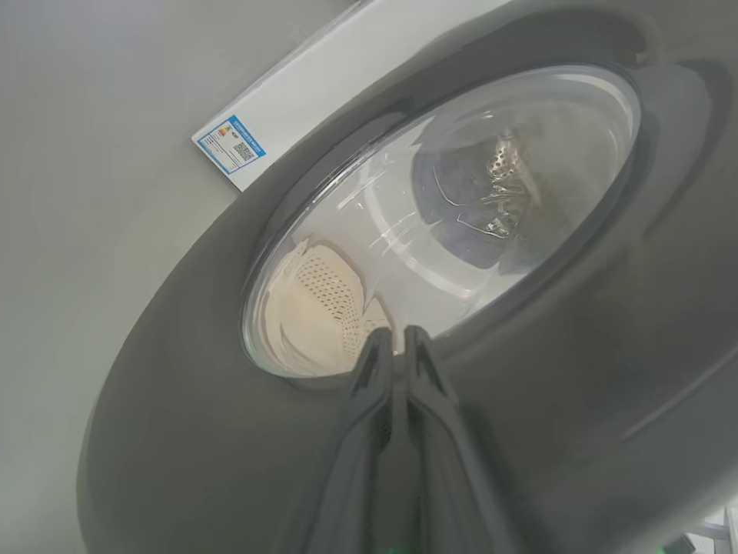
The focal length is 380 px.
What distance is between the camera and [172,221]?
23.80 inches

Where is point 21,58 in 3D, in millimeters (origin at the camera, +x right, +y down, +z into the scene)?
(-443, -278, 485)

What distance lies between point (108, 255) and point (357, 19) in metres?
0.44

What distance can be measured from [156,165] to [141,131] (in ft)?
0.18

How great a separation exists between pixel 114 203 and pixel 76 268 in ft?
0.34

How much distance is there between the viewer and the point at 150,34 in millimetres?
622

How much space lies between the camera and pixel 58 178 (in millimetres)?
501

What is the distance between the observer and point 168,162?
24.19 inches

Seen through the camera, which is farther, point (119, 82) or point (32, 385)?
point (119, 82)

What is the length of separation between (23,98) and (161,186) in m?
0.19

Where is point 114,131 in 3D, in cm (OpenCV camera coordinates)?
(-36.7, -21.0, 56.2)

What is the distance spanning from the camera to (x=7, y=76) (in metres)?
0.47

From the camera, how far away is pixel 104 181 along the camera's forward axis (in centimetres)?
54.3

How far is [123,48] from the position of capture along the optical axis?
58.5cm

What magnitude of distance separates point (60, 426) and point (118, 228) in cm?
25.7

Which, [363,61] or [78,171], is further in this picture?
[78,171]

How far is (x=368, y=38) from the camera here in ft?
1.31

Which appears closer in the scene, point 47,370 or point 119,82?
point 47,370

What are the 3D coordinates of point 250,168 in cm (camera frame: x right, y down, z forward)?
(-18.4, -17.0, 60.0)

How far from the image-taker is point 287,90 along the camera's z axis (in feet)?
1.58

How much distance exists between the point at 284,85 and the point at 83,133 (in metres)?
0.29
